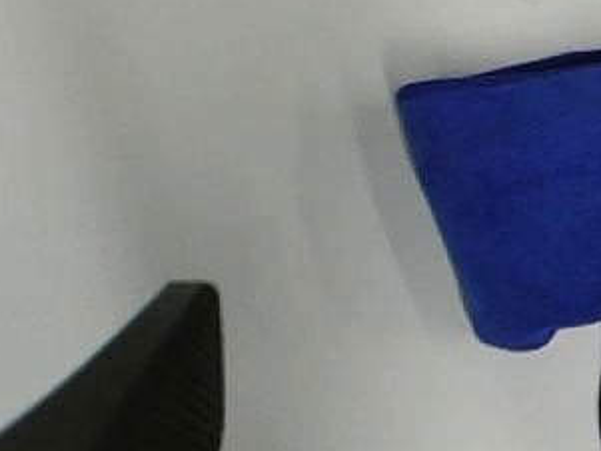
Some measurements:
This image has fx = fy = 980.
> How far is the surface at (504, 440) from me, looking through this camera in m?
It's about 0.408 m away.
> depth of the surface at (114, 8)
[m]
Roughly 0.404 m from the viewpoint.
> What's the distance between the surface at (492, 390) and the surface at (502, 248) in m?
They're about 0.072 m apart.
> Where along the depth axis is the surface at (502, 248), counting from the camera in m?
Approximately 0.365 m.
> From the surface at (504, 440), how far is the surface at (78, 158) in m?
Looks like 0.204 m.
